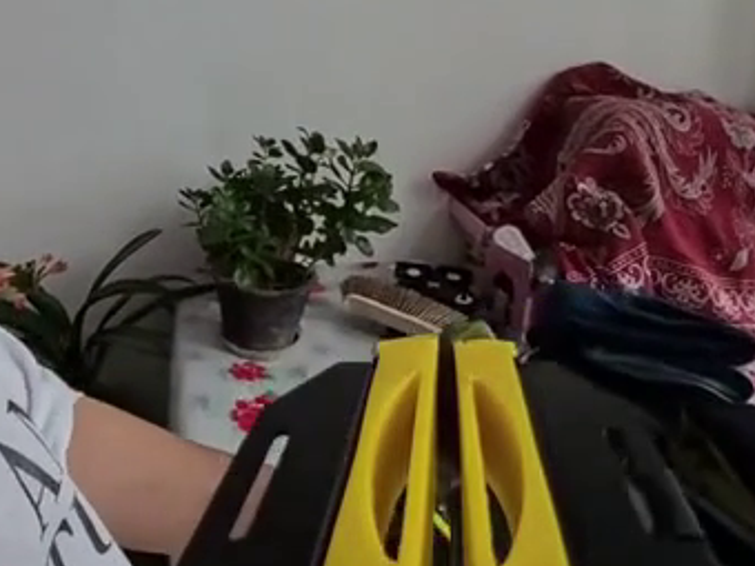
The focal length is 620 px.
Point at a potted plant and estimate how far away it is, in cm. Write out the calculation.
Position in the image: (300, 203)
Opposite edges: (207, 262), (396, 203)
Size in the image = √((396 - 207)² + (262 - 203)²) = 198 px
Physical size ≈ 38.6 cm
Depth = focal length · physical size / size in the image = 620 · 38.6 / 198 = 120.9 cm
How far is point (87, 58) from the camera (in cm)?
130.6
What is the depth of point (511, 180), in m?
1.70
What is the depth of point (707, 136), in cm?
151.3
